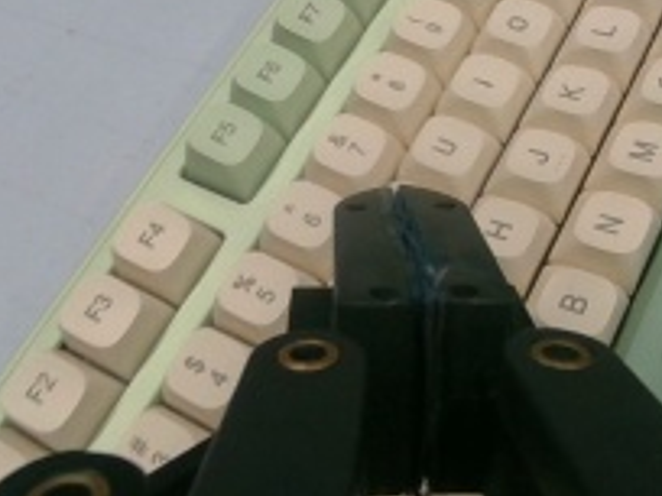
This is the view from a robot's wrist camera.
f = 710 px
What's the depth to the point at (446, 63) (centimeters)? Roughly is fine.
Somewhere near 16cm.
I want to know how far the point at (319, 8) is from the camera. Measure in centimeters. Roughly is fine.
Around 17cm.
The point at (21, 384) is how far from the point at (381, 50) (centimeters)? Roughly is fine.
Around 11cm.
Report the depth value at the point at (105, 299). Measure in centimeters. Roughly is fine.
I'd estimate 15cm.
